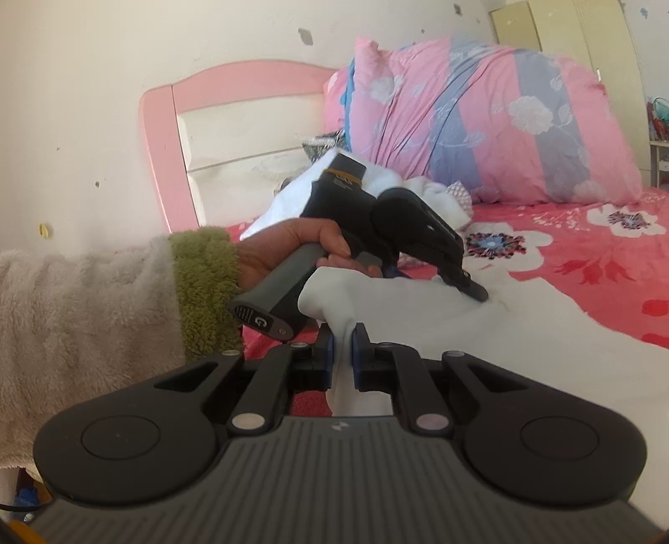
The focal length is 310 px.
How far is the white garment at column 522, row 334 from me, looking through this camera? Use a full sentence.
From where the picture was taken, the white garment at column 522, row 334 is about 231 millimeters away.
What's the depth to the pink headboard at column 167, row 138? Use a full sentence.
From where the picture was taken, the pink headboard at column 167, row 138 is about 795 millimeters away.
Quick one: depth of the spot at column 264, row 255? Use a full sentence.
The distance between the camera and the spot at column 264, row 255 comes out to 227 millimeters.
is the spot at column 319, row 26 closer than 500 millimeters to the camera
No.
